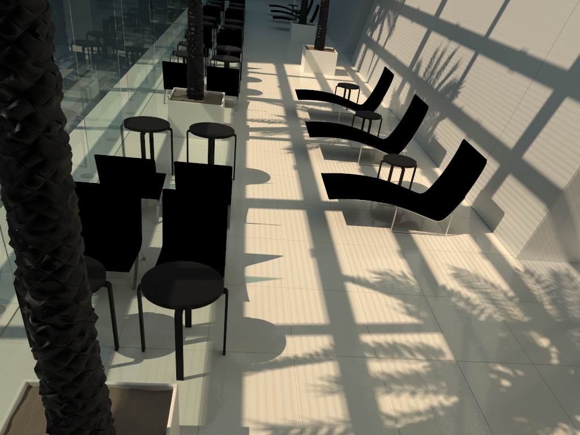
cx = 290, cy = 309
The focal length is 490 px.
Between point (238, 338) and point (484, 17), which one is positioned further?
point (484, 17)

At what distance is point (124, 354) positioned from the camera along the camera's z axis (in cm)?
447

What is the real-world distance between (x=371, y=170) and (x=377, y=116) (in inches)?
73.5

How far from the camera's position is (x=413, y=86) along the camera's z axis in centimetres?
1180

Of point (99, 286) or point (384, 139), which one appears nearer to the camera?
point (99, 286)

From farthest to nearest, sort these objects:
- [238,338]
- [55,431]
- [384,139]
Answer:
[384,139]
[238,338]
[55,431]

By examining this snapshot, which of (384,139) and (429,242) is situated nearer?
(429,242)

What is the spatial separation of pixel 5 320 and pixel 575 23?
7992 mm

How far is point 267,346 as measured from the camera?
15.7 ft

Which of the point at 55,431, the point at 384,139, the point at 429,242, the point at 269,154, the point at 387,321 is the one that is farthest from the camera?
the point at 384,139

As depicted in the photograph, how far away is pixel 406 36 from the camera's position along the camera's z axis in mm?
13025

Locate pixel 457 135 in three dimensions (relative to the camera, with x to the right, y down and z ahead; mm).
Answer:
(3119, -3238, 9203)

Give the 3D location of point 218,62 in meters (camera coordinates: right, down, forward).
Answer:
(-2.20, -7.65, 15.30)

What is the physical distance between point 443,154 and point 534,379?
6.04 meters

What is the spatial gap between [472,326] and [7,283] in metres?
4.71

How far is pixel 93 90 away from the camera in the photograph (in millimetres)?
6350

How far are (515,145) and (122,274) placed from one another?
597 cm

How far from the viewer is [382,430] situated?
408cm

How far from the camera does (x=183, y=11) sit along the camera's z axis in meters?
13.2

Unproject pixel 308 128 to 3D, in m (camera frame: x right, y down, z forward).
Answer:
(0.36, -3.39, 9.25)

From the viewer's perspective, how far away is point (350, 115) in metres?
12.0

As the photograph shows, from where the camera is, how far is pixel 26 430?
9.75 feet

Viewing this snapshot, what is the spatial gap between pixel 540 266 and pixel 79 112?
21.1 feet
